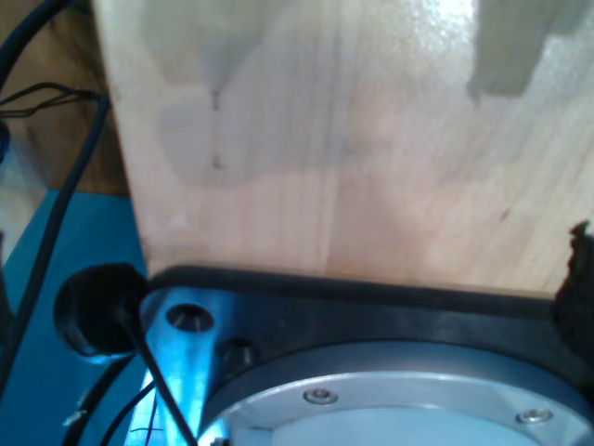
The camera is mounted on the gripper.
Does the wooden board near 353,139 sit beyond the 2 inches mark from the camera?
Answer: yes
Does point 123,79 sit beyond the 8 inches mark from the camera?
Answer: no
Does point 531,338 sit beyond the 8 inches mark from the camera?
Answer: no
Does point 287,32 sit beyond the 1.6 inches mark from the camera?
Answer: yes
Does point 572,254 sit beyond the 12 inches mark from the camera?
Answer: no
